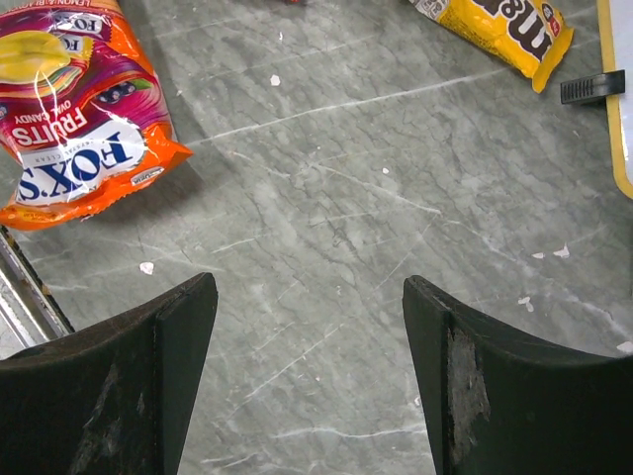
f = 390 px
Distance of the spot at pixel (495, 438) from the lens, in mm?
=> approximately 75 mm
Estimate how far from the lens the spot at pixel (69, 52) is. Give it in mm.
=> approximately 242 mm
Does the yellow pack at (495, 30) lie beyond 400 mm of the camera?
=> no
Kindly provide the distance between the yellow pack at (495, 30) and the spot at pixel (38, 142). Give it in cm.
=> approximately 28.2 cm
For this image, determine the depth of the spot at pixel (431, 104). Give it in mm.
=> approximately 262 mm
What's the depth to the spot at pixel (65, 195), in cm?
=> approximately 23.9 cm
